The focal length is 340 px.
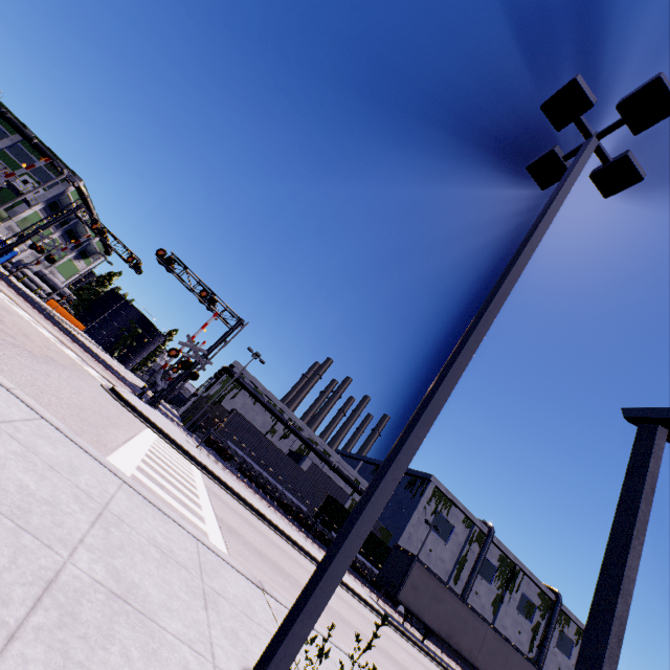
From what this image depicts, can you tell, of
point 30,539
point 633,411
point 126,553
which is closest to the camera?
point 30,539

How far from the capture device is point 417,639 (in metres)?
21.1

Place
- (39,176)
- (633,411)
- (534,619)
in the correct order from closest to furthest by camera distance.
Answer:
(633,411) → (39,176) → (534,619)

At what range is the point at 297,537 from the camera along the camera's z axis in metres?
19.6

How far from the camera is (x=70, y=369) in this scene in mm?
12039

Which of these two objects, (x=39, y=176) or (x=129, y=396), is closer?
(x=129, y=396)

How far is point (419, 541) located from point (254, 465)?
28.3 m

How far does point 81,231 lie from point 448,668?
71.6 m

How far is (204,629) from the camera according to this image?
267 centimetres

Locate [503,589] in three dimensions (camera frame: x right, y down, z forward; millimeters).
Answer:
(24498, 37167, 48844)

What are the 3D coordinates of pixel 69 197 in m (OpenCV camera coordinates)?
(-37.98, -19.70, 47.94)

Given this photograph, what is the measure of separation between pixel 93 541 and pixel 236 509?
11380mm

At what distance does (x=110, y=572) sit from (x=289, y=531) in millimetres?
19044

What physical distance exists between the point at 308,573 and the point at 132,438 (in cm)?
807

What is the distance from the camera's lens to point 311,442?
5000 centimetres

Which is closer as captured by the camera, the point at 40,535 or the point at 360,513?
the point at 40,535

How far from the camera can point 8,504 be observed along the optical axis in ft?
7.19

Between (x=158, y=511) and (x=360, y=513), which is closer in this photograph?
(x=360, y=513)

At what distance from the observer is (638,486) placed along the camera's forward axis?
4.71 m

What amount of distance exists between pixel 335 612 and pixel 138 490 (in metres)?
8.09

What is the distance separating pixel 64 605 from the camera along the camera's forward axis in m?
1.80

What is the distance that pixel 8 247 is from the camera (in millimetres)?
28766

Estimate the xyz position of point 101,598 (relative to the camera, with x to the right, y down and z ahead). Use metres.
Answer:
(-1.44, 1.63, 2.07)
